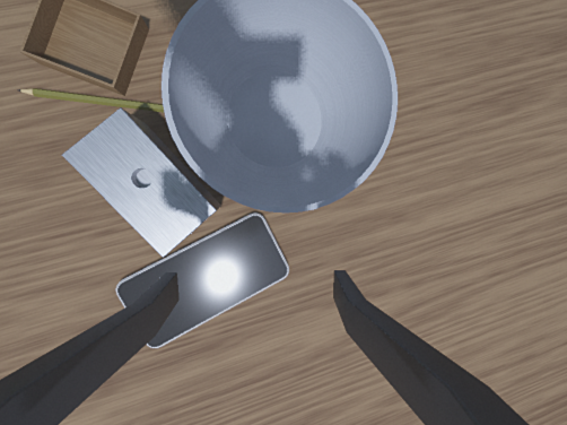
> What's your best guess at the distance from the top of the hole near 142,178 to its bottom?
About 0.010 m
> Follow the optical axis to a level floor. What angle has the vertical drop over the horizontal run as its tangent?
About 80°
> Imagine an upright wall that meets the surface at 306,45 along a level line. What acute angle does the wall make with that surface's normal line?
About 58°
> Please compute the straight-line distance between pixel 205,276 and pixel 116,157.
About 0.135 m
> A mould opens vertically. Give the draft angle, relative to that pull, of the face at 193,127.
About 24°
